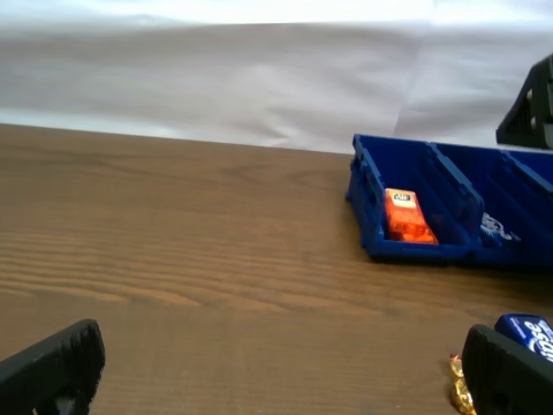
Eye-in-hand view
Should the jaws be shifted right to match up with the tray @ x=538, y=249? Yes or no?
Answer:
Yes.
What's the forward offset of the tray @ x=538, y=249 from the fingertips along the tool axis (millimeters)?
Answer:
Close to 282 mm.
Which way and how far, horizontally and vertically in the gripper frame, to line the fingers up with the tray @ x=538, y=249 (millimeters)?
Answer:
The gripper should go 264 mm right and 143 mm down.
